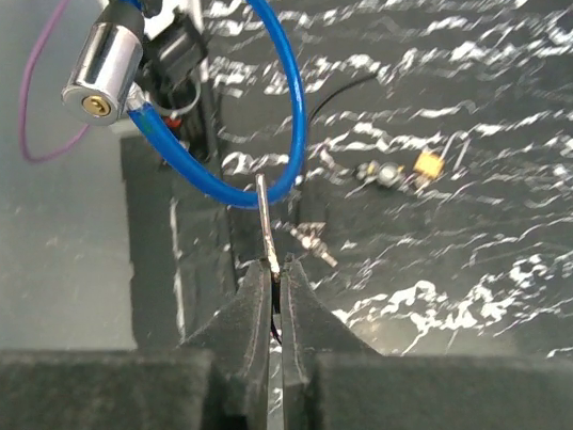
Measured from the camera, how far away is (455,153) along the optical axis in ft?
1.912

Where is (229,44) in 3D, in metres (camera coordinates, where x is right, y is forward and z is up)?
(-0.079, 0.645, 0.240)

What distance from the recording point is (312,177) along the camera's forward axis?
572mm

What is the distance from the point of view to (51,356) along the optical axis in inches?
1.36

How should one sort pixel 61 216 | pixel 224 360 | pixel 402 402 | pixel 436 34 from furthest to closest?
pixel 436 34
pixel 61 216
pixel 224 360
pixel 402 402

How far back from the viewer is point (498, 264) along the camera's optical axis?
532mm

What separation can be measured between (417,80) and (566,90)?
0.199 meters

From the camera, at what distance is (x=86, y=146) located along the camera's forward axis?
58.8 cm

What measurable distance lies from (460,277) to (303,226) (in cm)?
18.8

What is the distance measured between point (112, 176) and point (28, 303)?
0.175 m

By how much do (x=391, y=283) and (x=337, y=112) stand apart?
0.231 meters

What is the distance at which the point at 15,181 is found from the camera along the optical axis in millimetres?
572

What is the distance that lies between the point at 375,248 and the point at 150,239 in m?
0.263

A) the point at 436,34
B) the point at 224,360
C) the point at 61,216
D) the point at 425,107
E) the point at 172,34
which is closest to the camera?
the point at 224,360

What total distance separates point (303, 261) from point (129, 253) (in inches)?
7.98

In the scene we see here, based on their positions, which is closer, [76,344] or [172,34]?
[172,34]

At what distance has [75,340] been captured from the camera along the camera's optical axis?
0.505m

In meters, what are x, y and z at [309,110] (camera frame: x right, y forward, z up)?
(0.031, 0.607, 0.137)

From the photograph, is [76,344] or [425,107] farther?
[425,107]

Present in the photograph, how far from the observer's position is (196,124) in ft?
1.946

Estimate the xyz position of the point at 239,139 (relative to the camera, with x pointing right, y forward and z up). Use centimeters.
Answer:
(-6.0, 59.2, 9.7)

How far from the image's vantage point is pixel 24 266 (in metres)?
0.534
